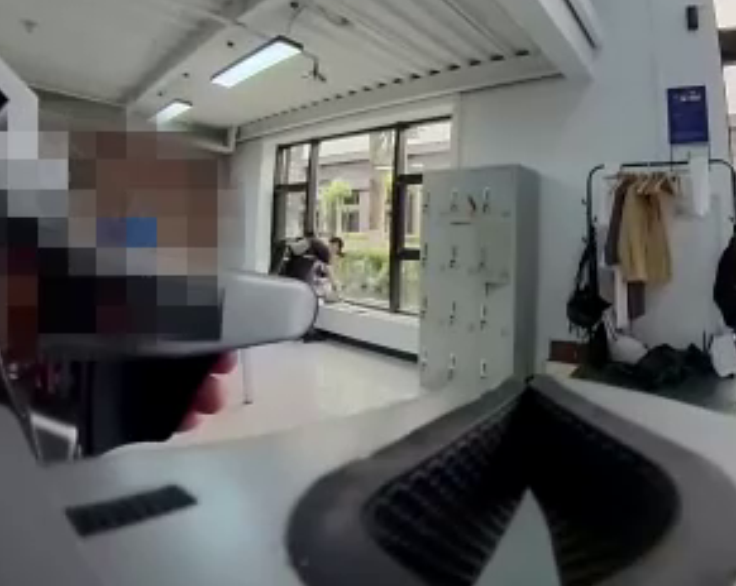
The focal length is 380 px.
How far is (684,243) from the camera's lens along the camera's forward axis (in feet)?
6.455

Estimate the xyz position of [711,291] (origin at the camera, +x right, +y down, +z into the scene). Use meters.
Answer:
(2.212, 0.134, 1.872)

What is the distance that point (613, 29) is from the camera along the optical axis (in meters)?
2.039

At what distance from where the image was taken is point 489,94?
2.967 meters

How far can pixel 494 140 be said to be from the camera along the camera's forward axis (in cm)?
300.0

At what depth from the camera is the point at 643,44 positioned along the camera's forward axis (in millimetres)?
1894

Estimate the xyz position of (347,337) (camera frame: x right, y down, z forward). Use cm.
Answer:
(-23.6, 50.5, 468.5)

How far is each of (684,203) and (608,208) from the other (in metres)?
0.596

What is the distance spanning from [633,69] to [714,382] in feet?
7.854

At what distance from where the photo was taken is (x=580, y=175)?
2.476 meters

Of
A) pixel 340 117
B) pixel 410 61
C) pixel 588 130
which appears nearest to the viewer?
pixel 588 130

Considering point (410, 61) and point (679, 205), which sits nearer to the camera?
point (679, 205)

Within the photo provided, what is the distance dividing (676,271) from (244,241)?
5.642 meters

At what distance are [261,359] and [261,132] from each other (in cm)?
338.9

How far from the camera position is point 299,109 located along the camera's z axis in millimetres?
4894

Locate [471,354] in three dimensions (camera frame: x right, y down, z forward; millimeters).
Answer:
(760, 495, 2929)

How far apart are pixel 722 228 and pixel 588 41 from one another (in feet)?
5.870

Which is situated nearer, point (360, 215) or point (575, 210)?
point (575, 210)

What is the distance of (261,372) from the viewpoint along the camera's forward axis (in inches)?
149.83

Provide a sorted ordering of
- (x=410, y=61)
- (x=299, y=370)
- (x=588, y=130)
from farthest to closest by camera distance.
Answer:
(x=299, y=370) → (x=410, y=61) → (x=588, y=130)

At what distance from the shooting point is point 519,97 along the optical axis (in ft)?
9.026

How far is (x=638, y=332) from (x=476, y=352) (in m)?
1.223
